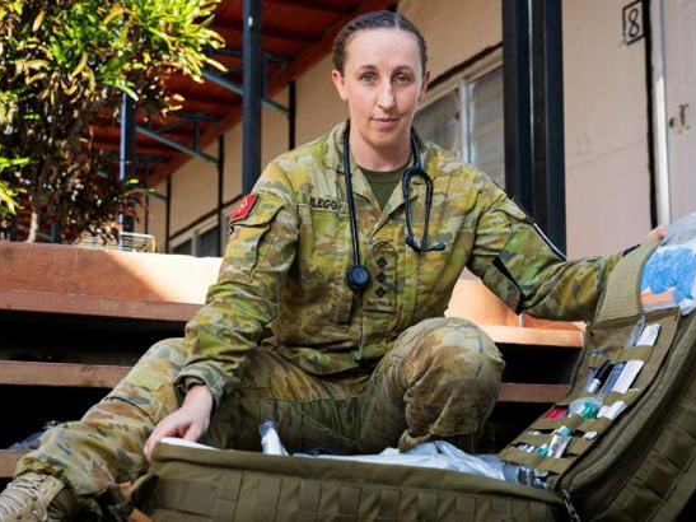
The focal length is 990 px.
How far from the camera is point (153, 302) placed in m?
2.57

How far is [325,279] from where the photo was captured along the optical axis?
213 centimetres

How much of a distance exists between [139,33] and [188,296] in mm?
1695

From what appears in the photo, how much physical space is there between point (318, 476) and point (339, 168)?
0.89 metres

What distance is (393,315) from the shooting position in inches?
84.5

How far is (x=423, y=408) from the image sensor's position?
1.84 metres

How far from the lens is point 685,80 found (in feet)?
16.8

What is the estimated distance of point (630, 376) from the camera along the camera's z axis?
1.74 metres

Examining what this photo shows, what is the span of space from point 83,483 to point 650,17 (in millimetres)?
4642

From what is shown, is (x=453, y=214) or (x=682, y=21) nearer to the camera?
(x=453, y=214)

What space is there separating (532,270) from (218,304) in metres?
0.69

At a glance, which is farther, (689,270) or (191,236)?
(191,236)

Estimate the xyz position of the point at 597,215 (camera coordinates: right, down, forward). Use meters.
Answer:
(1.45, -0.26, 5.78)

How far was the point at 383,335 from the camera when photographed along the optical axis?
7.03 feet

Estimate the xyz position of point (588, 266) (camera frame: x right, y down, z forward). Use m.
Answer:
(0.49, 0.01, 2.00)

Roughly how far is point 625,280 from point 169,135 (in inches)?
448

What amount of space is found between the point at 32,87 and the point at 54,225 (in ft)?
2.72

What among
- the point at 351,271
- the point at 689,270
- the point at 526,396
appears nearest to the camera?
the point at 689,270

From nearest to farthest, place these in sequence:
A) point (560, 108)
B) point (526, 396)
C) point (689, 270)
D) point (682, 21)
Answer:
point (689, 270)
point (526, 396)
point (560, 108)
point (682, 21)

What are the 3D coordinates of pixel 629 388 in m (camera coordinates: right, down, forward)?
(0.49, 0.22, 1.72)

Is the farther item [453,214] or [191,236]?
[191,236]

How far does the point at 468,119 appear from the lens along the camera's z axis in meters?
7.19

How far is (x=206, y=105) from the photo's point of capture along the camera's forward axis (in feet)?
37.5
